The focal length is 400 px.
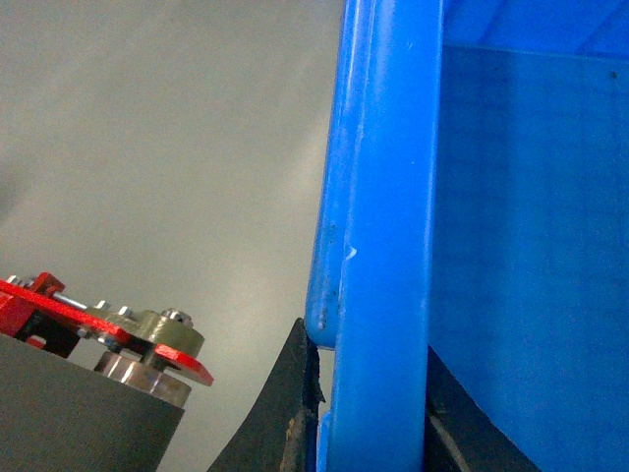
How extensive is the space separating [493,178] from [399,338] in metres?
0.211

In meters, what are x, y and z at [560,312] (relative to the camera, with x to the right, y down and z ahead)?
(0.136, 0.038, 0.227)

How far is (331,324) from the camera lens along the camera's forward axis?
0.071 metres

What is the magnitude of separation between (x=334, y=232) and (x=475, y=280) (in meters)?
0.184

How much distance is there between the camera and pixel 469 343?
0.721ft

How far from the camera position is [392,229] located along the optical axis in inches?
2.71

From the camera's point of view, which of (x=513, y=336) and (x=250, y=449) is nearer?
(x=250, y=449)

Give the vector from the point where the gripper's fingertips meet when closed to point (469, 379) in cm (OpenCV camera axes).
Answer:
(7.0, 5.0, 11.4)

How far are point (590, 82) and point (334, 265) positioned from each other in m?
0.288

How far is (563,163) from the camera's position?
0.243 m

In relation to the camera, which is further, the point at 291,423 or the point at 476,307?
the point at 476,307

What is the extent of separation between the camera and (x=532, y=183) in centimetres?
24.0

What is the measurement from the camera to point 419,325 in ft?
0.215

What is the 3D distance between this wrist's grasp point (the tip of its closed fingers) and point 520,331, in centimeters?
16.0

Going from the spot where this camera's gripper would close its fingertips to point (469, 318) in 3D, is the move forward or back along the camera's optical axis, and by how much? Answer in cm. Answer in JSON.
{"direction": "forward", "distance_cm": 12.5}

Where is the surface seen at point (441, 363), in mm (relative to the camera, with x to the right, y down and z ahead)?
(25, 25, 82)

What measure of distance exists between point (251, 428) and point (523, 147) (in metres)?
0.244

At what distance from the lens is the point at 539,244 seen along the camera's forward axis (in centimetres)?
23.1

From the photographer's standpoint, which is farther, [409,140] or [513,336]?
[513,336]

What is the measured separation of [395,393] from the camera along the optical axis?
64 millimetres

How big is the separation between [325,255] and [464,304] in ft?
0.583

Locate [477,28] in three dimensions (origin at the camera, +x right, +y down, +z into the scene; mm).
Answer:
(103, -147, 266)

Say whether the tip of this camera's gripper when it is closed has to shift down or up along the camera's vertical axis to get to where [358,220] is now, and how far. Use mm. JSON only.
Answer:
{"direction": "up", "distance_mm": 27}

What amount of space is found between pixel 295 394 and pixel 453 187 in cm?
20.9

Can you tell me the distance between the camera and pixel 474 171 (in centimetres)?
25.0
